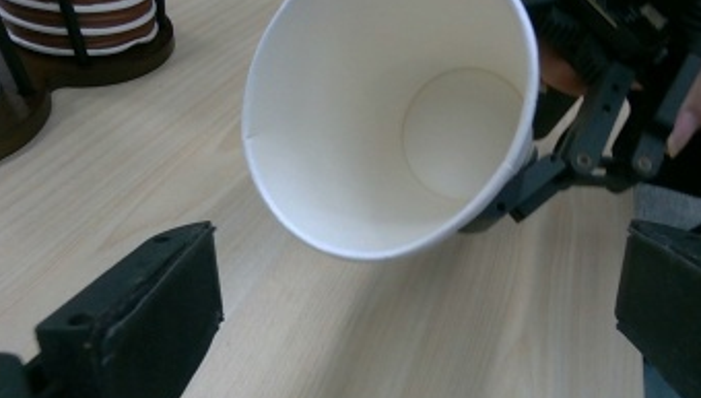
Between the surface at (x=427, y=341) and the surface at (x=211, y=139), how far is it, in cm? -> 17.0 cm.
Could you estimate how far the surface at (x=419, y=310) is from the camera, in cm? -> 21.6 cm.
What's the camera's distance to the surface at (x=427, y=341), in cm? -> 20.5 cm.
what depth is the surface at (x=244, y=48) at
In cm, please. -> 34.4 cm.
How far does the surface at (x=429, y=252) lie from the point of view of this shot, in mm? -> 241 mm.
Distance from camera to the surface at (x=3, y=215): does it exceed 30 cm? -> Nope.
